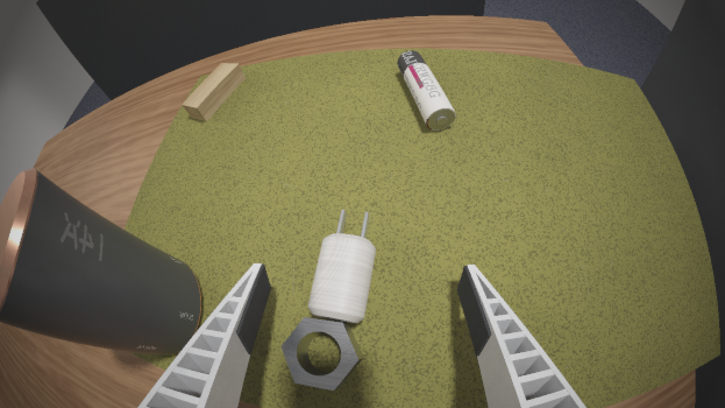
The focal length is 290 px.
In this photo, of the battery seen at <426, 91> and the block seen at <213, 91>, the more distant one is the block.
The image puts the charger seen at <343, 275> at a depth of twelve centimetres.
The distance between the lens and point <277, 239> is sixteen centimetres.
The block seen at <213, 91> lies at a distance from point <370, 92> of about fourteen centimetres.
The z-distance from the camera to point <370, 92> is twenty-one centimetres.
